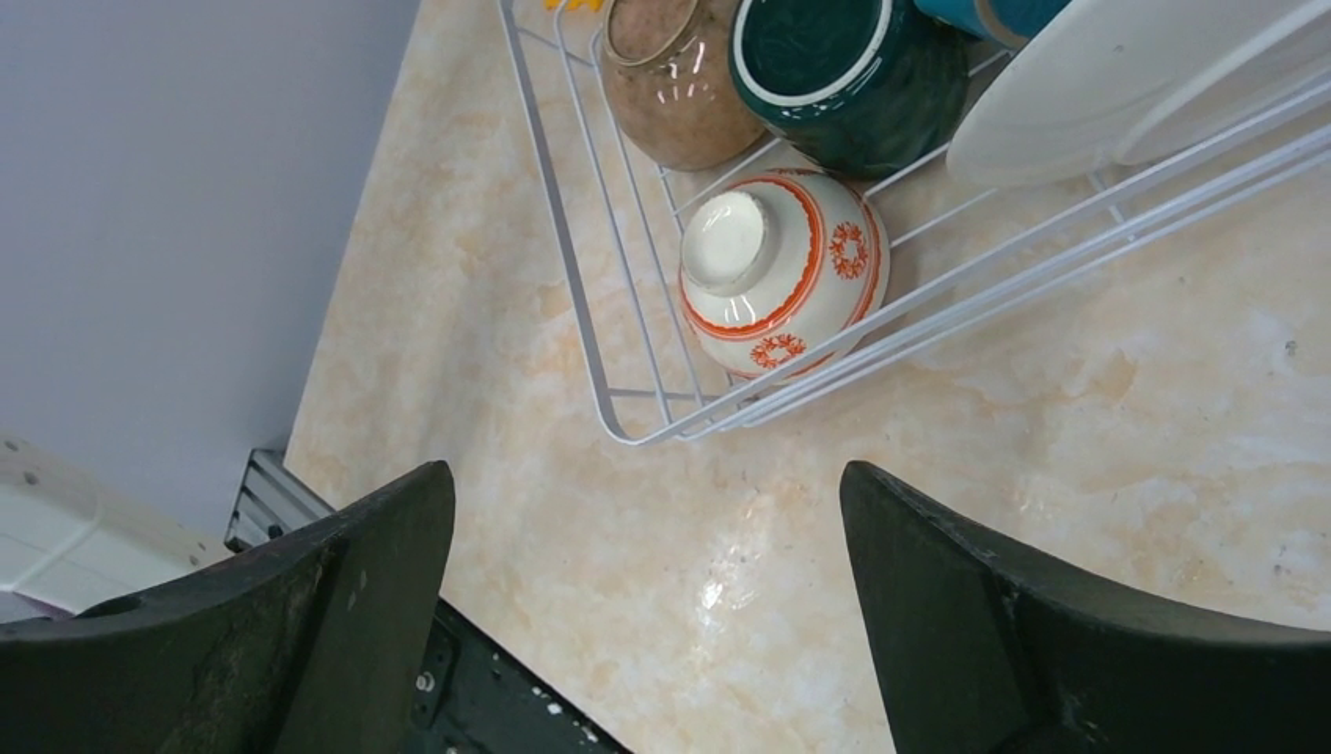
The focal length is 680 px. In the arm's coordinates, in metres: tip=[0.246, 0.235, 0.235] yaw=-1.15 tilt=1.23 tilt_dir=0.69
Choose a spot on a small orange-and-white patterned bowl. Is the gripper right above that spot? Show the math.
Small orange-and-white patterned bowl: pixel (784, 255)
Spot straight below the gripper: (926, 526)
Offset right in the image ≈ -0.029 m
Offset up in the image ≈ 0.116 m
Image right, in the arm's axes = (cos(yaw), sin(yaw)) = (cos(-1.15), sin(-1.15)) = (0.408, -0.913)
Image up, in the arm's axes = (-sin(yaw), cos(yaw)) = (0.913, 0.408)
Move = offset right × image right + offset up × image up = -0.029 × (0.408, -0.913) + 0.116 × (0.913, 0.408) = (0.094, 0.074) m
Target = tip + move = (0.246, 0.235) + (0.094, 0.074) = (0.340, 0.309) m
Distance to move = √(0.094² + 0.074²) = 0.120 m
Lined up (within 0.02 m)? 0.120 ≥ 0.02, so no
